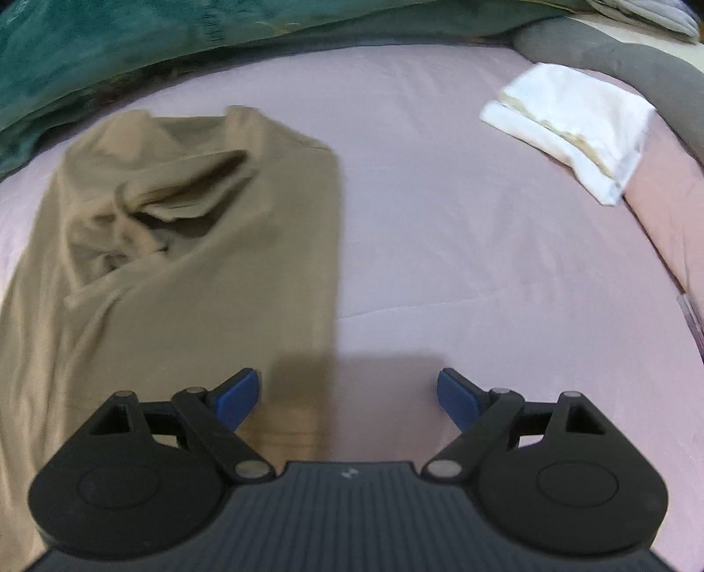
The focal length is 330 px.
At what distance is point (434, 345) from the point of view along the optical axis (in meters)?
0.176

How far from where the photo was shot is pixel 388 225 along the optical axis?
219mm

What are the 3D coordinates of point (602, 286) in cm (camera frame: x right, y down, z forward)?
(19.3, -0.7, 19.5)

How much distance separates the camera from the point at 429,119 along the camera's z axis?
11.52 inches

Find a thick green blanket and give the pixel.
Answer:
[110,49]

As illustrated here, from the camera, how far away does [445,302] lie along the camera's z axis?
189 mm

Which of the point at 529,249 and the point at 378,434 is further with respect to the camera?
the point at 529,249

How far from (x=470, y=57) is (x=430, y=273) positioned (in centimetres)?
46.0

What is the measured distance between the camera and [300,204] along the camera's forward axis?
0.208 meters

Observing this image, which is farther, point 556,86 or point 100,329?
point 556,86

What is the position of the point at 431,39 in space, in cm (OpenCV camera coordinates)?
(14.2, -45.0, 42.7)

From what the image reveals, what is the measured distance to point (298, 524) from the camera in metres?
0.041

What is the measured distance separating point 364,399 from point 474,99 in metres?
0.364

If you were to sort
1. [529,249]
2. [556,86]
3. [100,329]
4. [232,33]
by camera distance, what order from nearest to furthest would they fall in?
1. [100,329]
2. [529,249]
3. [556,86]
4. [232,33]

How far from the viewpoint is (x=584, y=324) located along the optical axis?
0.180 metres

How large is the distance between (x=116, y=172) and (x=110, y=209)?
0.301ft

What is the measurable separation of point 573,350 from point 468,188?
14.8 centimetres

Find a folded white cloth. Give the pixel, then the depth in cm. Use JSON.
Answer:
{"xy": [572, 132], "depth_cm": 24.7}

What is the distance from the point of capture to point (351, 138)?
0.890 ft

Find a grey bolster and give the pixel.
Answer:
(616, 57)
